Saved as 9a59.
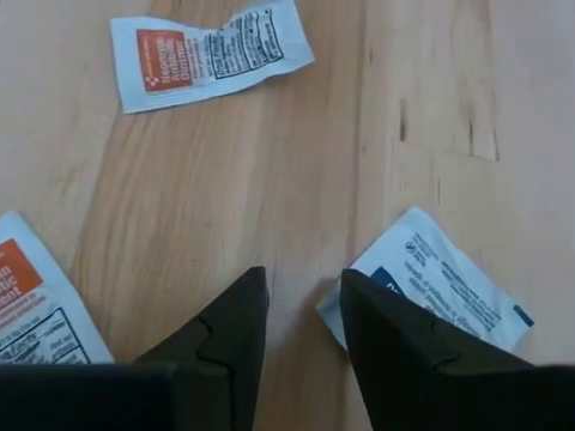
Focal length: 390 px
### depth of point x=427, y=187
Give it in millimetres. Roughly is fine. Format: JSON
{"estimate_mm": 123}

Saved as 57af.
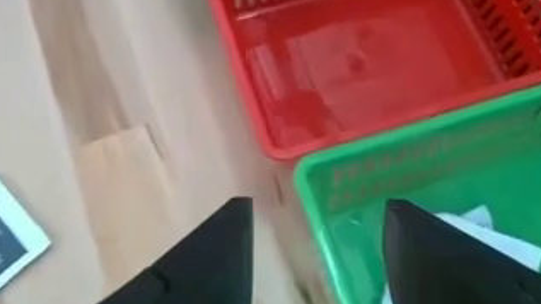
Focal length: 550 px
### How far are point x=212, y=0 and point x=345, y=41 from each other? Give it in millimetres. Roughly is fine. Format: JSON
{"estimate_mm": 88}

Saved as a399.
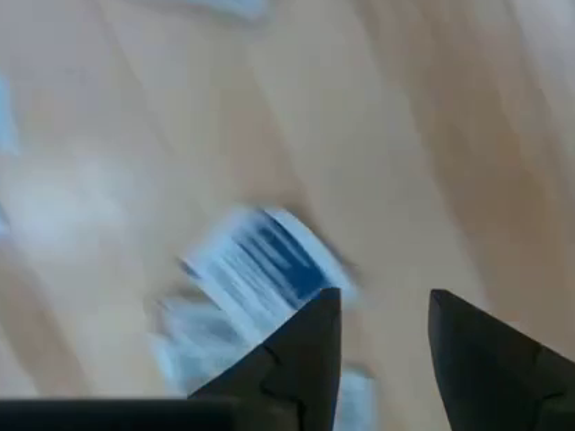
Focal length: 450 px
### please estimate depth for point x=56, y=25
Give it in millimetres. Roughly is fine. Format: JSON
{"estimate_mm": 175}

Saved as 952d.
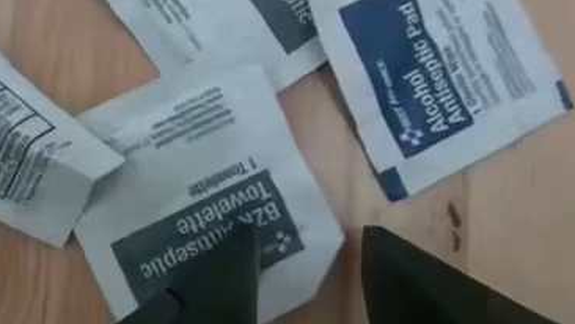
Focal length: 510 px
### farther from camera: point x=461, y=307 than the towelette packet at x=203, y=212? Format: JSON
{"estimate": false}

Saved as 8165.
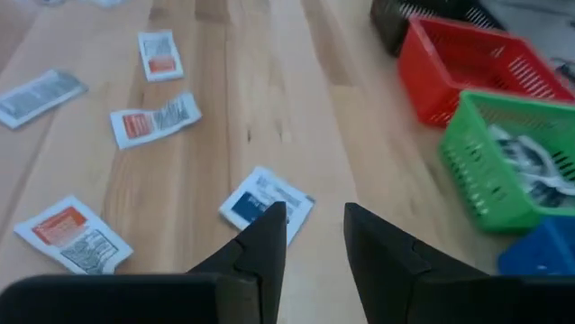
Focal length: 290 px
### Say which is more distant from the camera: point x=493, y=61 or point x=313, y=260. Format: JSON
{"estimate": "point x=493, y=61"}

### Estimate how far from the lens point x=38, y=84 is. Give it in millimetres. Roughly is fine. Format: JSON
{"estimate_mm": 217}

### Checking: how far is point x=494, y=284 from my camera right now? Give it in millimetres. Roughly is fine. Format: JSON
{"estimate_mm": 39}

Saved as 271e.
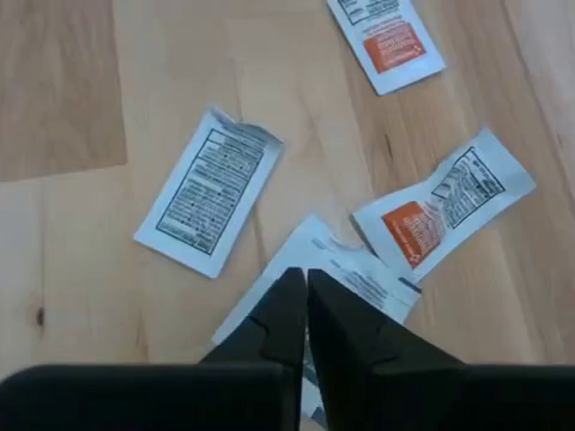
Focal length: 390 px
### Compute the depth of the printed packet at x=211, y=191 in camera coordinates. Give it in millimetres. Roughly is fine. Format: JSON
{"estimate_mm": 139}

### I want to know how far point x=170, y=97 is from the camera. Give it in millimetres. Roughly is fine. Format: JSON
{"estimate_mm": 145}

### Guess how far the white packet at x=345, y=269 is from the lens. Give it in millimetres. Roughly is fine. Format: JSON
{"estimate_mm": 138}

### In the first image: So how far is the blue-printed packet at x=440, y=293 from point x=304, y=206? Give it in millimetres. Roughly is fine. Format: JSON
{"estimate_mm": 45}

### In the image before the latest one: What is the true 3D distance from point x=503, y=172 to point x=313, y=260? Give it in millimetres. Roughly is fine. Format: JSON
{"estimate_mm": 143}

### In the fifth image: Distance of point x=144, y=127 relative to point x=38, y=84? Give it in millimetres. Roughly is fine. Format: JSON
{"estimate_mm": 86}

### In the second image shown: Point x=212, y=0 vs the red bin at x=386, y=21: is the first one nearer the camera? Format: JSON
{"estimate": true}

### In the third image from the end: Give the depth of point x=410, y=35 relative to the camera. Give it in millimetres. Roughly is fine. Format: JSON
{"estimate_mm": 116}

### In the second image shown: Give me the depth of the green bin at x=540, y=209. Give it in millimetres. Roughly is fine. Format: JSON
{"estimate_mm": 260}

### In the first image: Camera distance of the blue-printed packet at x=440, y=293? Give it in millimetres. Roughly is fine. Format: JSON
{"estimate_mm": 112}

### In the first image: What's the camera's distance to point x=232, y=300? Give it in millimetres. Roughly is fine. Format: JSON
{"estimate_mm": 82}

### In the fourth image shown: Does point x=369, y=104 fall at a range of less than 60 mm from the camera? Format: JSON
{"estimate": false}

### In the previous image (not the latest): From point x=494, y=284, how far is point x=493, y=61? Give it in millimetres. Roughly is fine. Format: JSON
{"estimate_mm": 403}

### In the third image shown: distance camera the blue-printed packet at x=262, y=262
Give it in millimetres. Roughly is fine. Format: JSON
{"estimate_mm": 167}

